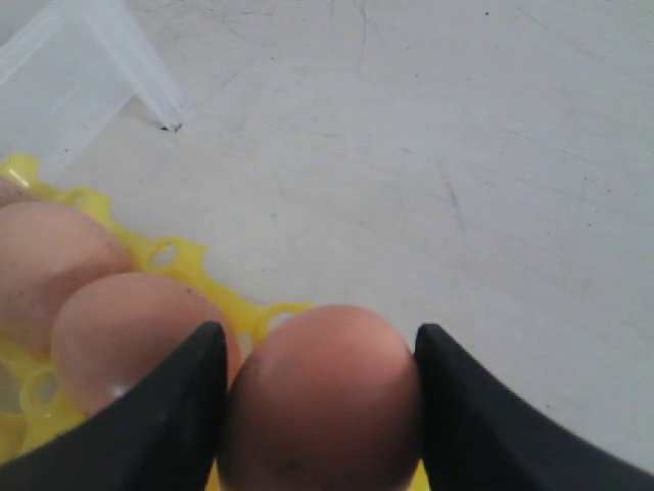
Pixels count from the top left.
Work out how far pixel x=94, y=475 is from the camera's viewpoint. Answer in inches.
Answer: 2.4
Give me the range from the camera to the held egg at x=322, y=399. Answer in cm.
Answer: 9.1
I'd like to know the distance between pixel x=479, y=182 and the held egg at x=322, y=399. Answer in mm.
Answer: 138
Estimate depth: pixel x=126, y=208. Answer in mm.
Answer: 234
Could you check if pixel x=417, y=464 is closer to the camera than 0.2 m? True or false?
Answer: True.
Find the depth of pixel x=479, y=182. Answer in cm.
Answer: 20.4
